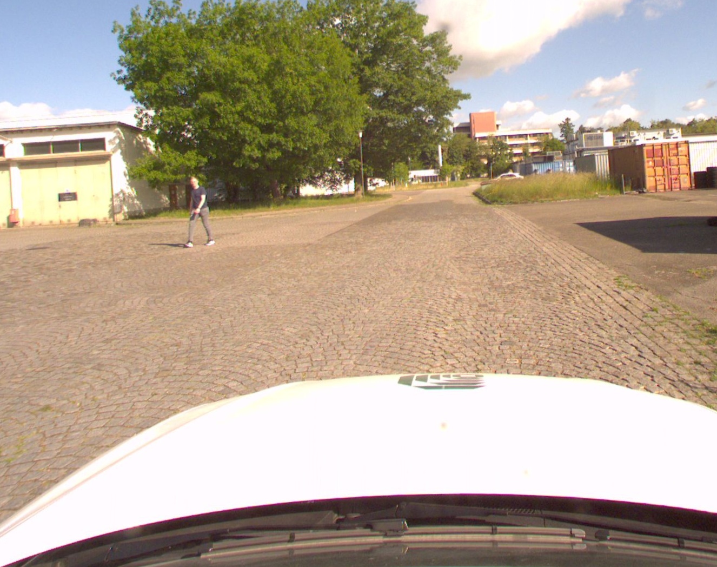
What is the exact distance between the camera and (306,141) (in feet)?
96.9

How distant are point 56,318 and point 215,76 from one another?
23.8 m

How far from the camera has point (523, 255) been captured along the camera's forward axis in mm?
9678

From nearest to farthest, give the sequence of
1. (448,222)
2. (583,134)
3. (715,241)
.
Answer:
(715,241) < (448,222) < (583,134)

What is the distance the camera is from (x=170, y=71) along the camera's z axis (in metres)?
27.7

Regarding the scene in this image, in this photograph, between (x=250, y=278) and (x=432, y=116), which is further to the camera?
(x=432, y=116)

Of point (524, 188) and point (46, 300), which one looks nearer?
point (46, 300)

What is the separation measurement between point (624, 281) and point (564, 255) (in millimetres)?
2613

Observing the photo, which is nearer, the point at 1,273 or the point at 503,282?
the point at 503,282

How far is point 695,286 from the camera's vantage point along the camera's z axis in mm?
6191

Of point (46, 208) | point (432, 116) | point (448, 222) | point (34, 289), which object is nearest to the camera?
point (34, 289)

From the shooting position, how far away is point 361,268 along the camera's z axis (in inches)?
371

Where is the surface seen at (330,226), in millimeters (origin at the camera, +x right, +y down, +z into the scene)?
(-951, -2060, 19464)

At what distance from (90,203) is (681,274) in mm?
32423

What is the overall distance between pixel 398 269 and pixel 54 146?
34.0m

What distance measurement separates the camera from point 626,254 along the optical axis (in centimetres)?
871

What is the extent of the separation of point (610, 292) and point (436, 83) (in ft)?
125

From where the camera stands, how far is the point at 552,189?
25.9 metres

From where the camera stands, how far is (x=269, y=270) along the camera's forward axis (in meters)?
9.88

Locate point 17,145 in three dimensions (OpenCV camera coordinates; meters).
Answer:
(-19.32, -7.98, 32.23)

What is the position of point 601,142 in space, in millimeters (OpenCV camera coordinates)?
(27644, -15398, 54743)

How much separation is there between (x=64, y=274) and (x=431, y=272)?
25.9 ft

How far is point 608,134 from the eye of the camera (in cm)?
5444
